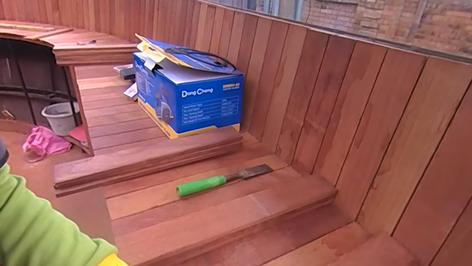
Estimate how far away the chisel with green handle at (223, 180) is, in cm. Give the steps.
Edges: (176, 191), (270, 167)
True size ≈ 21.6 cm
Size in pixels = √((270 - 176)² + (191 - 167)²) = 97 px
Focal length ≈ 280 px
Distance = focal length × true size / size in pixels = 280 × 21.6 / 97 = 62.4 cm
